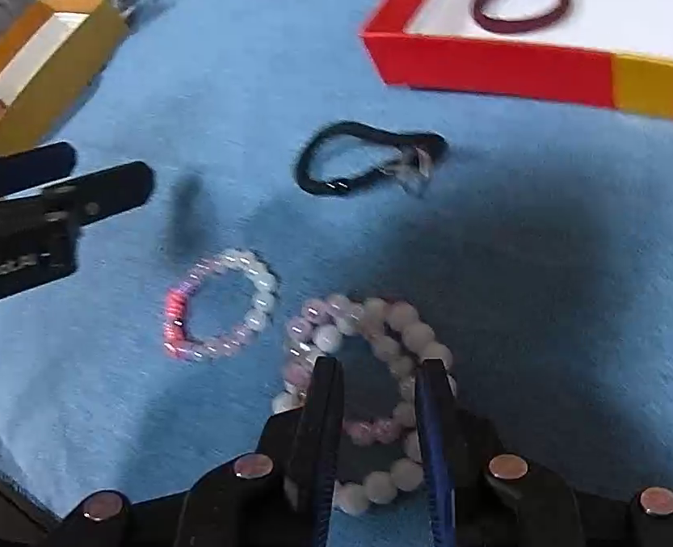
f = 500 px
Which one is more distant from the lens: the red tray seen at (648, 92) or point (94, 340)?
Point (94, 340)
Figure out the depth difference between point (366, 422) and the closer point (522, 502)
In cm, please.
Roughly 8.1 cm
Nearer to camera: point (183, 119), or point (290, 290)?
Point (290, 290)
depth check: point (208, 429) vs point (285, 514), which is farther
Point (208, 429)
